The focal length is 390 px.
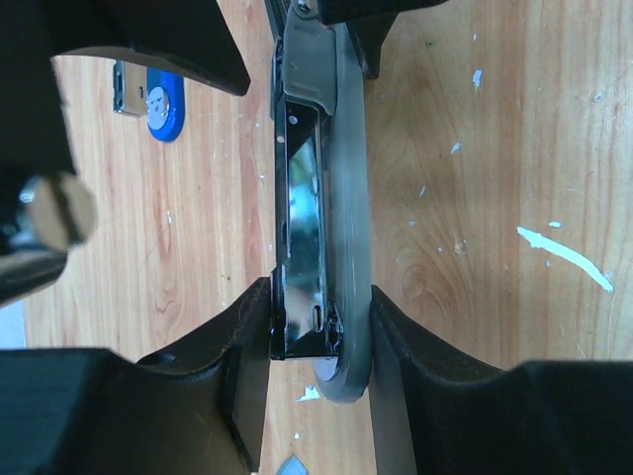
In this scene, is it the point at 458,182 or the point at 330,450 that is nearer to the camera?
the point at 458,182

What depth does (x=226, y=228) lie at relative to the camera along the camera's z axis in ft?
0.781

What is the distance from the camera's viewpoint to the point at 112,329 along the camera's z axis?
0.343 m

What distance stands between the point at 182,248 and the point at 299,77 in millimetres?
168

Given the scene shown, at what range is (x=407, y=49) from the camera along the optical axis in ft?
0.529

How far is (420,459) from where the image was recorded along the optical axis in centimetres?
6.7

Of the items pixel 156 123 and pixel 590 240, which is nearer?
pixel 590 240

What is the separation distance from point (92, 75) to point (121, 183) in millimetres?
110

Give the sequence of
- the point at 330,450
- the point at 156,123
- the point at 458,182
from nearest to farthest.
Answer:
the point at 458,182, the point at 330,450, the point at 156,123

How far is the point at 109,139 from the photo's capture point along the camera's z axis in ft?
1.077

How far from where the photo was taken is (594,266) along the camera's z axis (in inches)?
4.92

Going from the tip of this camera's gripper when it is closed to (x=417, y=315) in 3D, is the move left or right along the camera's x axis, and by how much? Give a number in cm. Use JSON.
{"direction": "right", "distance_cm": 4.1}

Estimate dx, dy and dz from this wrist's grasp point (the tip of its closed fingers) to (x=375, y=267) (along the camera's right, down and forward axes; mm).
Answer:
(25, -6, 26)

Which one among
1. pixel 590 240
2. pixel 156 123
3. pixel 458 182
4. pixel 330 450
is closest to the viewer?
pixel 590 240

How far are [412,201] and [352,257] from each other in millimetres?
51

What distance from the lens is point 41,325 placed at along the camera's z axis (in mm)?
456

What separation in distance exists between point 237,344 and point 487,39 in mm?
139

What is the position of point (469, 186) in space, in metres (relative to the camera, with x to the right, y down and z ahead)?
(0.057, -0.021, 0.148)

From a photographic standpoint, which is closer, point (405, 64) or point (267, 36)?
point (405, 64)

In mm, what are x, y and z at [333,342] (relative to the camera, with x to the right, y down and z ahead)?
(4, 32, 123)

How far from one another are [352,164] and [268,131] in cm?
9.3

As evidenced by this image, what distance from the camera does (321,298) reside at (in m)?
0.127

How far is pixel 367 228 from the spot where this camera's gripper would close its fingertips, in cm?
3.3

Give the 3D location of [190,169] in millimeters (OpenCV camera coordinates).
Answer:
(-89, -48, 259)

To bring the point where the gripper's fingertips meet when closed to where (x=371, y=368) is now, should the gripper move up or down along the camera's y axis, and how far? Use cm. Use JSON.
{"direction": "down", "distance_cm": 2.1}

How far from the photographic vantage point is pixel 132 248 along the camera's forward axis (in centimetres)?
31.3

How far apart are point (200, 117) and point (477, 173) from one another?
0.594ft
